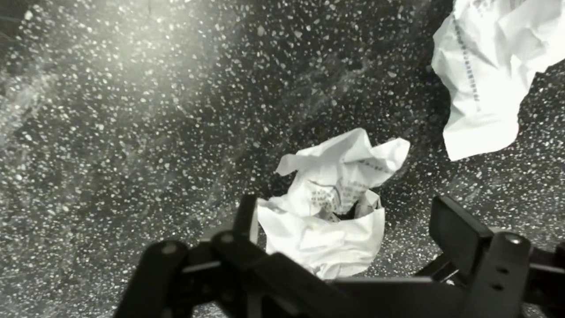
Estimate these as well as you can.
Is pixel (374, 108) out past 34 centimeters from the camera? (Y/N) N
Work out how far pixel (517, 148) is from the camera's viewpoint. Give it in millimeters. Maybe 214 millimeters.
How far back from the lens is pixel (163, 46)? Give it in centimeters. It's 17.0 centimeters away.
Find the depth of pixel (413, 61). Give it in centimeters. Maybe 18.2 centimeters.
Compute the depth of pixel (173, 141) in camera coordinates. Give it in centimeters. Somewhere near 19.7 centimeters.
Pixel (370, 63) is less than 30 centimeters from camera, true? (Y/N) Y
